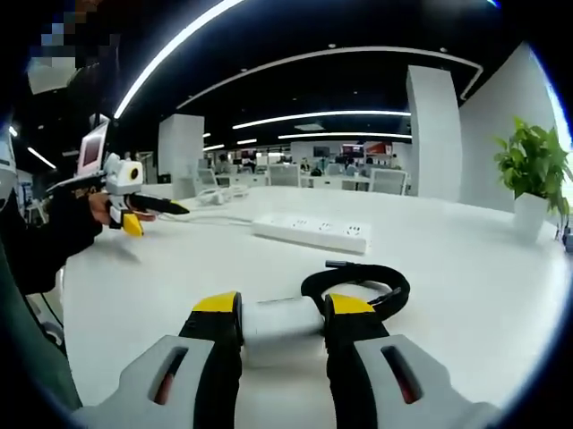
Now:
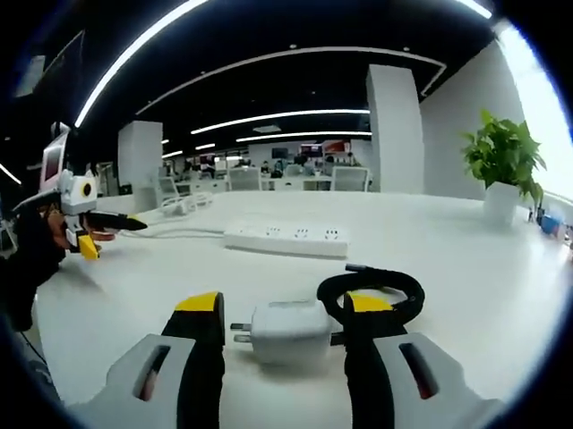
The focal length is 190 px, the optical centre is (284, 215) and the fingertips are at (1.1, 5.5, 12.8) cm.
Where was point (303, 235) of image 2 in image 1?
[327, 229]
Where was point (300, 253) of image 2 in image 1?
[322, 245]
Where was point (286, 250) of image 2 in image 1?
[308, 242]
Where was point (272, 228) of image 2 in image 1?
[299, 220]
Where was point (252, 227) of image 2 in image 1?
[281, 219]
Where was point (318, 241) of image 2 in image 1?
[340, 236]
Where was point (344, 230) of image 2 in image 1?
[366, 227]
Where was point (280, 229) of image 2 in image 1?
[306, 222]
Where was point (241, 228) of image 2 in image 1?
[271, 219]
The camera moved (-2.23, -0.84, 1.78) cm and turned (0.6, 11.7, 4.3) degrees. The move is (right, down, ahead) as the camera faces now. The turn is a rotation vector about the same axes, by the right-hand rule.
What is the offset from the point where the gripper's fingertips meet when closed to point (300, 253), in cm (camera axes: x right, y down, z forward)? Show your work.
In image 1: (322, 245)
Lens distortion: small
Without the rotation = (322, 245) rotated by (-0.6, -11.7, -4.3) degrees = (285, 245)
Shift in x = 285 - 300 = -15 px
Pixels from centre = 285 - 284 = 1 px
Depth = (focal length * move right - pixels from centre * move ahead) / shift = (190 * (-2.23) - 1 * 1.78) / (-15) = (-423.7 - 1.78) / (-15) = -425.48 / (-15) = 28.4 cm
Right of the camera ~ 2.3 cm
Down from the camera ~ 5.8 cm
From the fingertips = (right, down, depth) - fingertips = (2.3, 5.8, 28.4) - (1.1, 5.5, 12.8) = (1.2, 0.3, 15.6) cm
Between the fingers? no
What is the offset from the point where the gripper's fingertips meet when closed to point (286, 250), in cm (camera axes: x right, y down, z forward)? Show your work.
In image 1: (308, 242)
Lens distortion: too large to triangulate
Depth by eye ~ 29.4 cm
Right of the camera ~ 0.2 cm
Down from the camera ~ 5.6 cm
From the fingertips = (right, down, depth) - fingertips = (0.2, 5.6, 29.4) - (1.1, 5.5, 12.8) = (-0.9, 0.1, 16.6) cm
Between the fingers? no
